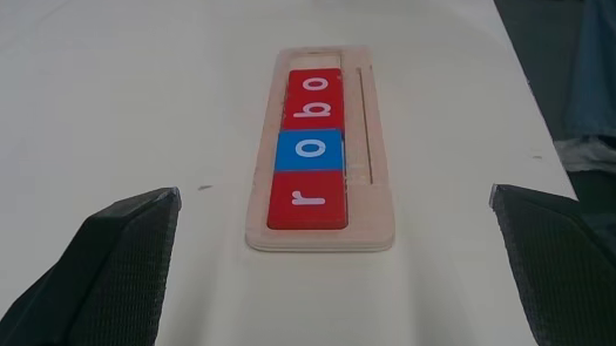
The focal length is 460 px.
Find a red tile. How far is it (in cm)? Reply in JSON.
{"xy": [306, 201], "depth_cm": 18.5}
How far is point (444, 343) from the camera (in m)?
0.146
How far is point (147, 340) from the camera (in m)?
0.082
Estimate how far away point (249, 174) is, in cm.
21.3
